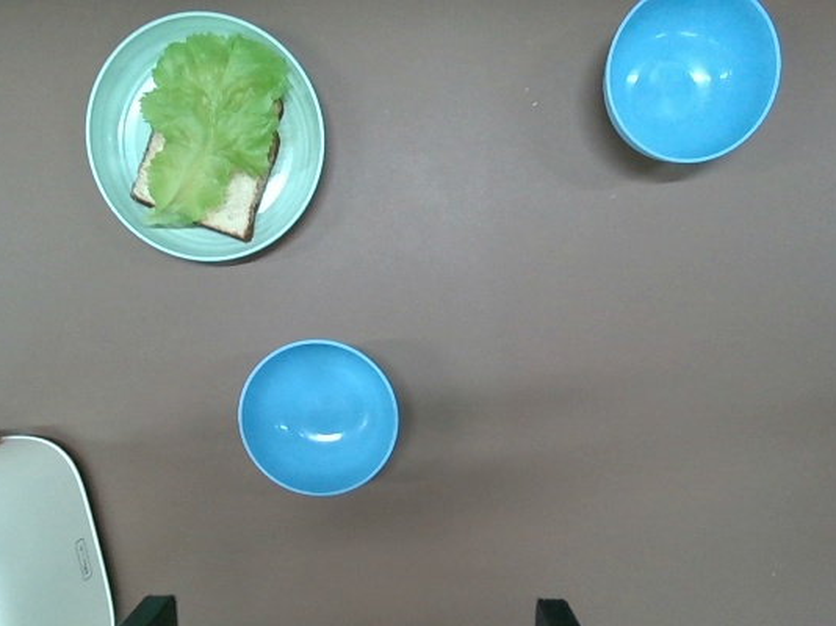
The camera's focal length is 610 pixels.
**I need the distance from the fingertips to the toaster at pixel [2, 590].
a. 401 millimeters
b. 849 millimeters**
a. 401 millimeters

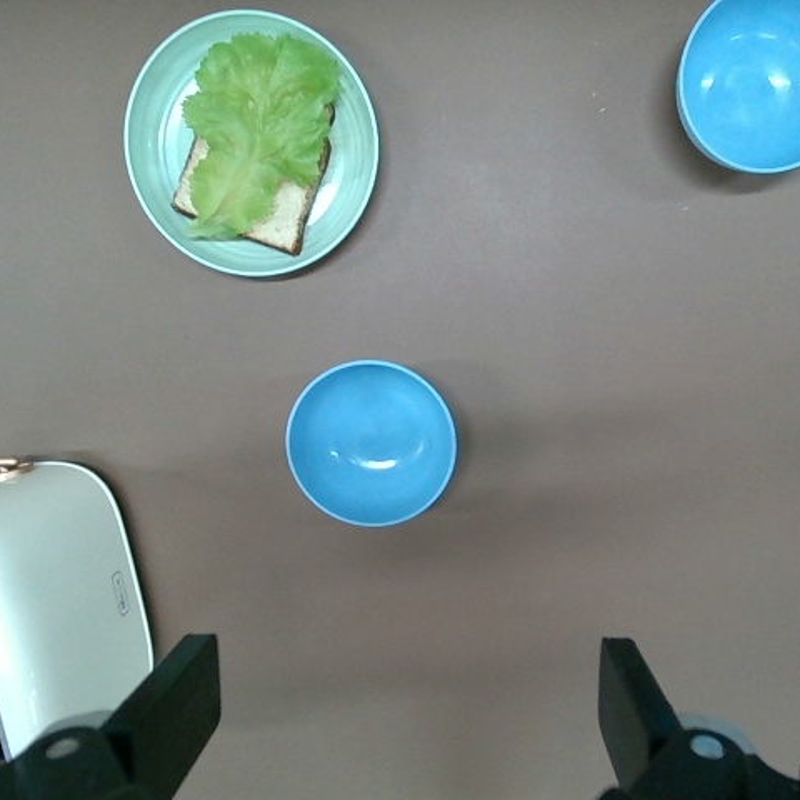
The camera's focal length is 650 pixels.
**I need the distance from the fingertips to the toaster at pixel [32, 620].
a. 399 millimeters
b. 224 millimeters**
a. 399 millimeters

